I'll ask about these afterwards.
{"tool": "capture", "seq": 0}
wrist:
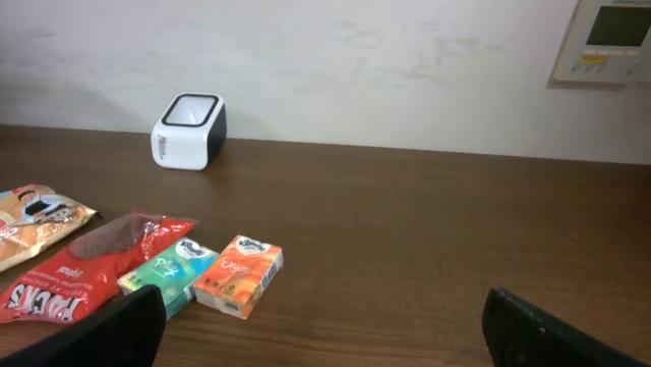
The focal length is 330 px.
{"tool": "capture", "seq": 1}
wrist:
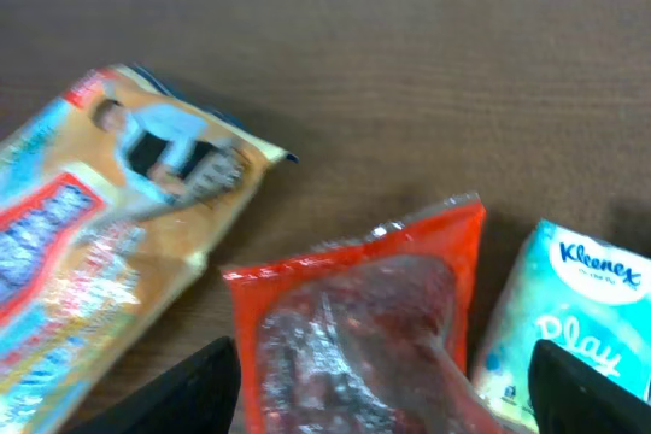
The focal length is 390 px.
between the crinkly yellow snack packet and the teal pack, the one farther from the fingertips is the crinkly yellow snack packet.
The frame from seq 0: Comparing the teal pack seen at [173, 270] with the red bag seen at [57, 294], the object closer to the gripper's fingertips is the teal pack.
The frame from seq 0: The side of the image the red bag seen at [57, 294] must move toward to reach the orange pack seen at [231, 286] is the right.
